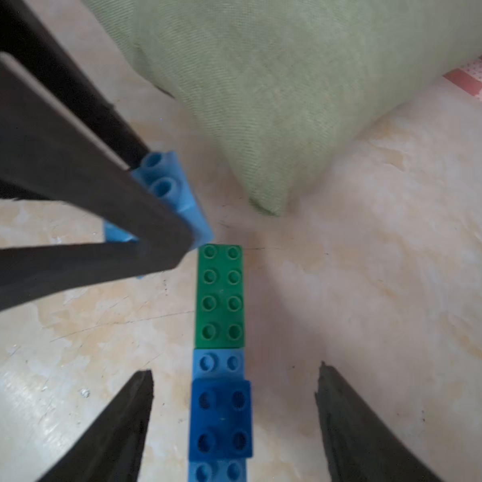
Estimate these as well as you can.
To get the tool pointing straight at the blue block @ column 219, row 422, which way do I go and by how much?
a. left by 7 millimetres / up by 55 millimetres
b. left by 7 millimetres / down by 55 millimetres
b
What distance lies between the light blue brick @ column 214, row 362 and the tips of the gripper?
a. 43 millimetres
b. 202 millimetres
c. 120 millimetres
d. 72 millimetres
d
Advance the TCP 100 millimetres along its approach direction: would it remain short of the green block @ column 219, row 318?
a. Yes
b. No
b
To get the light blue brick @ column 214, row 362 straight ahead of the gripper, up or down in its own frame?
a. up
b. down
b
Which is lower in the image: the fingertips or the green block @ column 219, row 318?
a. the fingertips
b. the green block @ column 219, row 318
a
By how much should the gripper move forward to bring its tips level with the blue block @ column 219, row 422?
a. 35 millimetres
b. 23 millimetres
b
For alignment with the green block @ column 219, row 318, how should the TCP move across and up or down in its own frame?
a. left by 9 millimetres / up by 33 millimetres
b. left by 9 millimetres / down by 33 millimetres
b
